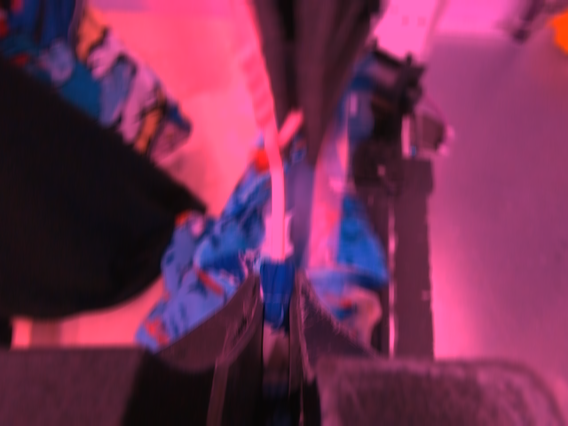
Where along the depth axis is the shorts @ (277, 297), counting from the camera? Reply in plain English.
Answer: Depth: 4.6 inches.
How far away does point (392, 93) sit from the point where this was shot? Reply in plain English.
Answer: Its depth is about 18.2 inches.
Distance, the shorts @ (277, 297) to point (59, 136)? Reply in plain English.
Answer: Looks like 8.7 inches.
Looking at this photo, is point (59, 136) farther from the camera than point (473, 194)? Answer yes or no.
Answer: no
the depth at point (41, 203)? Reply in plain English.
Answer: 11.0 inches from the camera.
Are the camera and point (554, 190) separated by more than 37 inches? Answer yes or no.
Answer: no
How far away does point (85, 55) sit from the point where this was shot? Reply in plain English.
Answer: Roughly 14.8 inches.
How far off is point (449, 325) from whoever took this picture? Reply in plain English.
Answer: It's roughly 17.0 inches from the lens.
